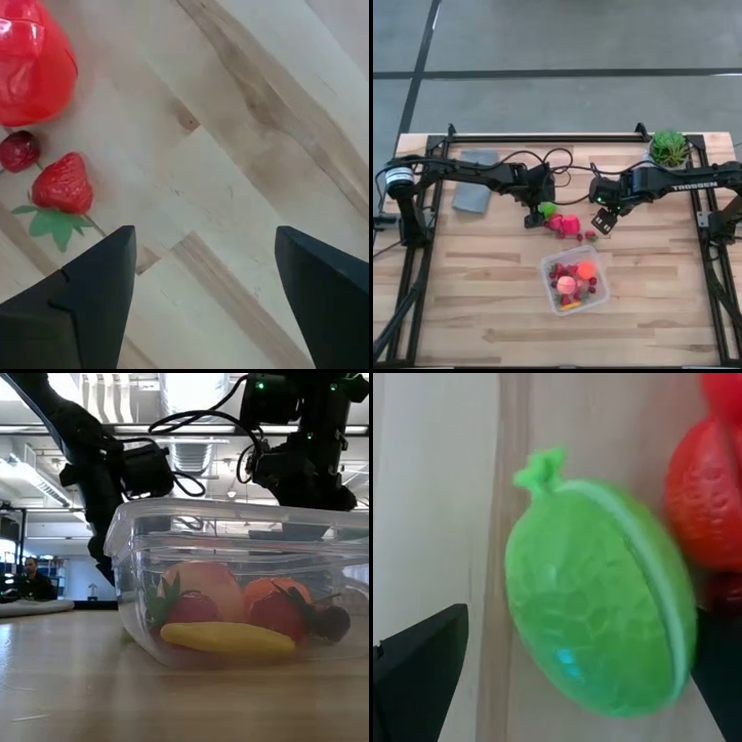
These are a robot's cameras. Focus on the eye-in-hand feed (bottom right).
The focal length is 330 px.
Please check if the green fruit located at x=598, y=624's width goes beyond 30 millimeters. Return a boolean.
true
